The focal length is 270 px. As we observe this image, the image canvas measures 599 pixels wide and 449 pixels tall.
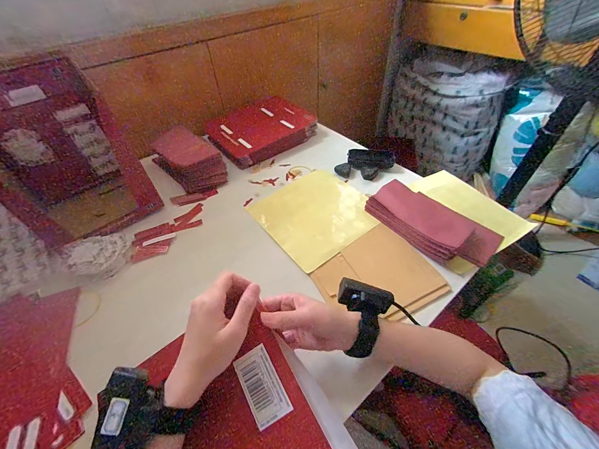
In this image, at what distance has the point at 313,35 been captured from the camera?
963mm

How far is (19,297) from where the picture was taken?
17.10 inches

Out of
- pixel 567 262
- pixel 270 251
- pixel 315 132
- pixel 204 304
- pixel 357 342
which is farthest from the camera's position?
pixel 567 262

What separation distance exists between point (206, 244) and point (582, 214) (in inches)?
61.45

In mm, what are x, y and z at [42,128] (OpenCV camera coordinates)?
(-511, -190, 527)

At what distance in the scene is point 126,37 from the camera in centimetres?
60.0

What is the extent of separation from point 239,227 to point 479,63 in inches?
47.61

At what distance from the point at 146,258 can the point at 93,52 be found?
1.513 ft

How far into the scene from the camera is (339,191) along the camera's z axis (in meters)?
0.60

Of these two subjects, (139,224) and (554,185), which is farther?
(554,185)

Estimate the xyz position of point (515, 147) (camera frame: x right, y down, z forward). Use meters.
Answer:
(0.939, -0.333, 1.154)

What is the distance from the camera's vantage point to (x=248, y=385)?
0.913 feet

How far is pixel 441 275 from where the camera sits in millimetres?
445

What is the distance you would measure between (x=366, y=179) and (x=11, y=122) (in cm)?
71.6

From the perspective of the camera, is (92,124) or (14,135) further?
(92,124)

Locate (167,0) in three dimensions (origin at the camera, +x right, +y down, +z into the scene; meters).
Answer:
(-0.307, -0.519, 0.615)

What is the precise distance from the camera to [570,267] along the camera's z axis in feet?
3.47

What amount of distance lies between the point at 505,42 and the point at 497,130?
1.234 feet

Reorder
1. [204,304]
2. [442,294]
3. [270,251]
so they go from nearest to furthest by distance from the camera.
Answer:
1. [204,304]
2. [442,294]
3. [270,251]

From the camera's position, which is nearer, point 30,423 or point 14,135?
point 30,423

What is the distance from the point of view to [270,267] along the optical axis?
48.3 cm

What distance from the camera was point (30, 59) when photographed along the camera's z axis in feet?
1.65

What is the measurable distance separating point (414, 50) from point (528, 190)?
2.670 ft
